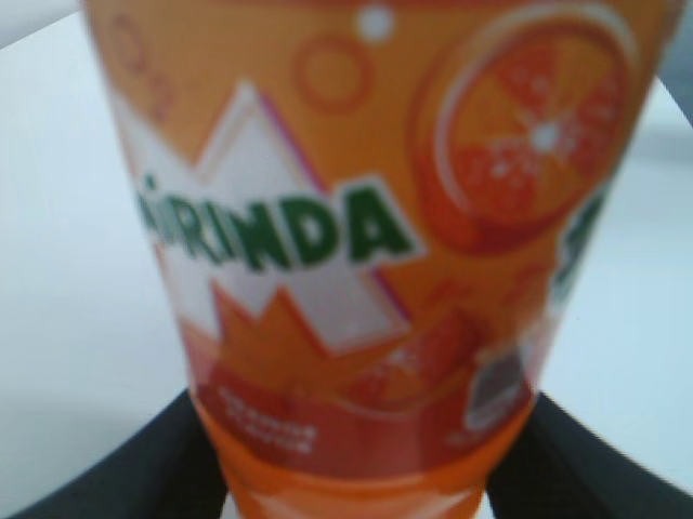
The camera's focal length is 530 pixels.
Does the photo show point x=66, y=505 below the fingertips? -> Yes
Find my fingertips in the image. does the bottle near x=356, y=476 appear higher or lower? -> Lower
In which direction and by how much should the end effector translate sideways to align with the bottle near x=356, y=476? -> Left: 0.001 m
